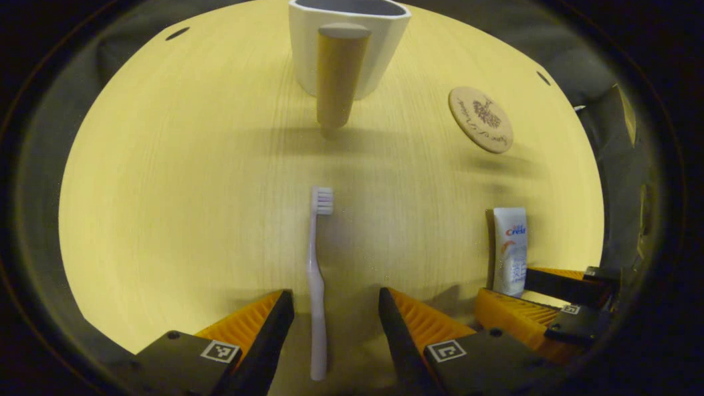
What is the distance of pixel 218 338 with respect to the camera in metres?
0.067

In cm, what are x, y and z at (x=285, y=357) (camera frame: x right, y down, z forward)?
(-5.1, 14.7, 12.2)

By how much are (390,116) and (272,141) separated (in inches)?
4.06

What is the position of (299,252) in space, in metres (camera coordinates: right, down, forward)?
(-0.036, 0.043, 0.142)

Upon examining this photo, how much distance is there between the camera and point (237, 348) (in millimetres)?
58

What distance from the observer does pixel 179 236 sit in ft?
0.421

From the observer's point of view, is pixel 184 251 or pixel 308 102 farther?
pixel 308 102

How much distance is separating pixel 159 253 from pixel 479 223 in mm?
287

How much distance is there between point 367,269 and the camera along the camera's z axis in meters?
0.148

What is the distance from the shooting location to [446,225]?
0.164m

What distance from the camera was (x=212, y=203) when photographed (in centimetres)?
13.8

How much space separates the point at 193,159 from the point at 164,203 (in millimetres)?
50

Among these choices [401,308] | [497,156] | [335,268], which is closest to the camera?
[401,308]

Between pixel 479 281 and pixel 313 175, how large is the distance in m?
0.183

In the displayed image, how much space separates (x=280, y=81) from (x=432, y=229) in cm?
20.0

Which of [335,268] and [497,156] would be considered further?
[497,156]

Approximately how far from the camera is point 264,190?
146 mm

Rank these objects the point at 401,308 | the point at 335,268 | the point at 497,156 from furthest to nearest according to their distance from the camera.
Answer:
the point at 497,156 > the point at 335,268 > the point at 401,308

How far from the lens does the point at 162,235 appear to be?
125 mm

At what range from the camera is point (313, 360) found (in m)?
0.116

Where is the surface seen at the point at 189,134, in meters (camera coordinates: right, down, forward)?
(-0.143, -0.068, 0.144)

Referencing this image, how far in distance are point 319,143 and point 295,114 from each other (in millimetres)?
38
